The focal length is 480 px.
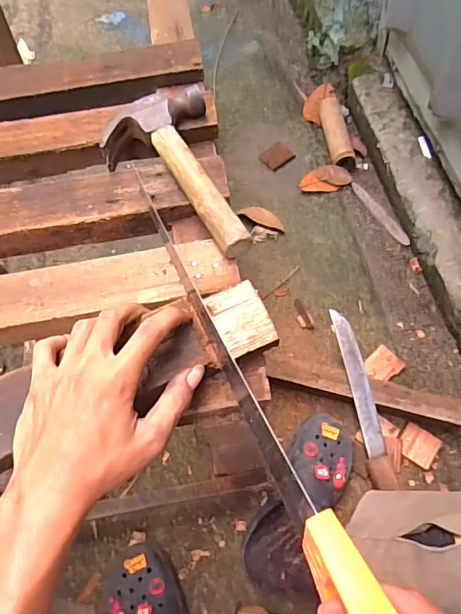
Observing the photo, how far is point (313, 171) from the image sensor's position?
3.414 feet

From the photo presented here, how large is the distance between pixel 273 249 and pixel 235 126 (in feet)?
1.214

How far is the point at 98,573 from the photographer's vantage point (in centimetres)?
72.1

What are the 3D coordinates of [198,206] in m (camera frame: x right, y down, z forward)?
(-0.030, -0.095, 0.451)

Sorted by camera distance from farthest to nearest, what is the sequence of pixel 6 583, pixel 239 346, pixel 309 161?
1. pixel 309 161
2. pixel 239 346
3. pixel 6 583

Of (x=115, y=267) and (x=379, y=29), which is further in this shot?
(x=379, y=29)

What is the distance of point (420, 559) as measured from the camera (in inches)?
20.18

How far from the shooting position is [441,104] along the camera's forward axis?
2.763 ft

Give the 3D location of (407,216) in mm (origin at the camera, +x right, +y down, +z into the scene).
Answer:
(346, -177, 935)

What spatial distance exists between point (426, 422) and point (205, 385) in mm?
541

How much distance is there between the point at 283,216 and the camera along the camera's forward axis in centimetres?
100.9

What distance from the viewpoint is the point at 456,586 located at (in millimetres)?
488

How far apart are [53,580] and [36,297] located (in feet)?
0.795

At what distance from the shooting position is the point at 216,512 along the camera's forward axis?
0.749 m

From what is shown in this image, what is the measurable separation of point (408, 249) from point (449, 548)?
588 mm

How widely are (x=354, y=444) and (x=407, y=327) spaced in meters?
0.246

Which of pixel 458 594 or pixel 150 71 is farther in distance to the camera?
pixel 150 71

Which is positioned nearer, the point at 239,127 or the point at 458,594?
the point at 458,594

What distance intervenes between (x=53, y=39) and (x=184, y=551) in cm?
135.7

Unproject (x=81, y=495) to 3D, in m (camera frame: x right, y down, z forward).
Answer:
(-0.093, 0.117, 0.298)

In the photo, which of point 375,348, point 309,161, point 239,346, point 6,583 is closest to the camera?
point 6,583

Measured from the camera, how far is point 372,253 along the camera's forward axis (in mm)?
962

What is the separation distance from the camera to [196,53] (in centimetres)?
59.1
